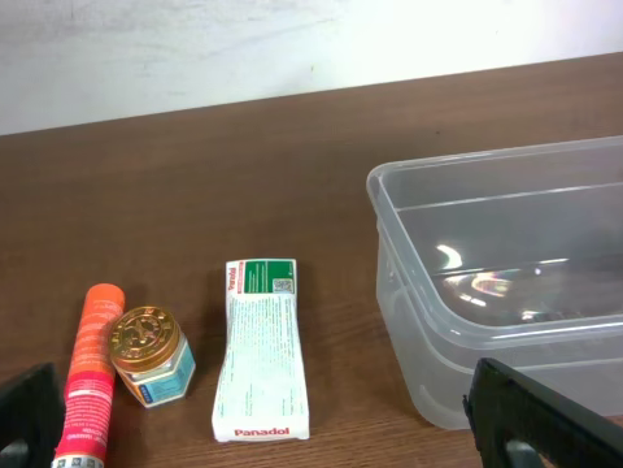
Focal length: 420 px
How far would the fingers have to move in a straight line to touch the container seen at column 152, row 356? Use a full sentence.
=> The gap from the gripper tips to the container seen at column 152, row 356 is around 15 centimetres.
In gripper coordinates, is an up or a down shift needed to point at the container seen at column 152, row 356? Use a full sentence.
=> For pointing at the container seen at column 152, row 356, the required vertical shift in the gripper's frame is down.
